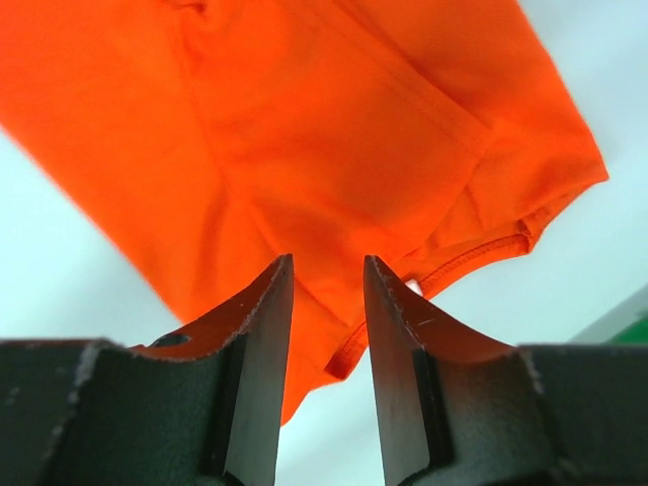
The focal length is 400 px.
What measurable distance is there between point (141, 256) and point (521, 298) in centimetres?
24.3

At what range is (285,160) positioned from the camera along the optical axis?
20.2 cm

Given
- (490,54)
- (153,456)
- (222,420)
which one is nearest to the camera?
(153,456)

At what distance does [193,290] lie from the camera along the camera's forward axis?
0.221 meters

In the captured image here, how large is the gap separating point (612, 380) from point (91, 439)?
4.7 cm

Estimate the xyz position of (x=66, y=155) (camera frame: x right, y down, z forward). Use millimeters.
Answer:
(-141, -44, 200)

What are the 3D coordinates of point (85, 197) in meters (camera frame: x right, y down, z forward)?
(-0.135, -0.022, 0.208)

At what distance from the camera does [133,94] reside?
0.194 m

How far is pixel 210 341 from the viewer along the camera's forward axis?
0.253ft

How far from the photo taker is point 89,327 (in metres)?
0.233

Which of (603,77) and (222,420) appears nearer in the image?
(222,420)

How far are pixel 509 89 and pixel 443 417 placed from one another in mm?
182

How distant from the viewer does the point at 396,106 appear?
0.194 meters

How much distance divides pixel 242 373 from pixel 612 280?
279 mm

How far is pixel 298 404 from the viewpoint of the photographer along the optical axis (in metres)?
0.245

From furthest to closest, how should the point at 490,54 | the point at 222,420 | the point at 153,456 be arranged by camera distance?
the point at 490,54
the point at 222,420
the point at 153,456

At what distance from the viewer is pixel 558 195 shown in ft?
0.648

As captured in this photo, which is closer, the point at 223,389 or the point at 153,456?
the point at 153,456

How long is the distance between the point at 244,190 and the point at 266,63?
66 millimetres

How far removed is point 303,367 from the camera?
0.234 meters

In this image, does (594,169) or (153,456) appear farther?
(594,169)

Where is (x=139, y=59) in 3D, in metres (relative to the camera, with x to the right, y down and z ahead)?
(-0.094, -0.089, 0.186)
